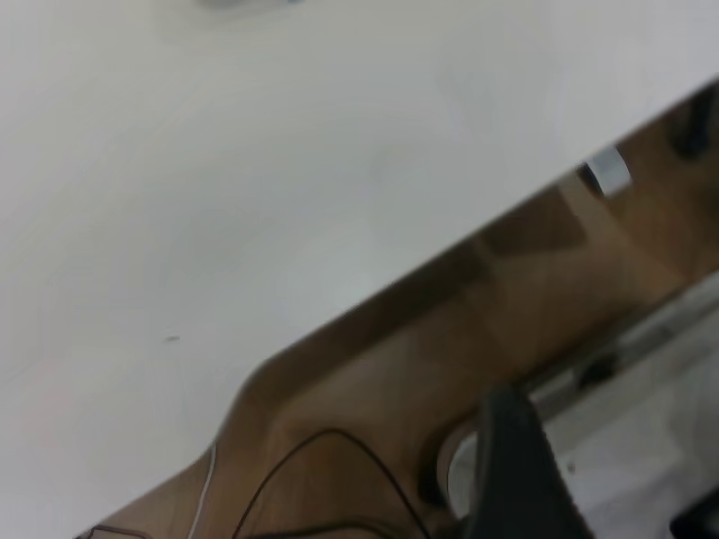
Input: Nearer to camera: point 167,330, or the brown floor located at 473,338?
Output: point 167,330
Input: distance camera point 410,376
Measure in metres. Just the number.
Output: 1.220
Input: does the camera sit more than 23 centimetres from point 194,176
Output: yes
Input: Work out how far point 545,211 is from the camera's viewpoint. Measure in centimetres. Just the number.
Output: 129.4
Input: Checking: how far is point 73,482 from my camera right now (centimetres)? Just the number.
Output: 33.5
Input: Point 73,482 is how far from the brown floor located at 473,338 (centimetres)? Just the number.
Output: 96.4
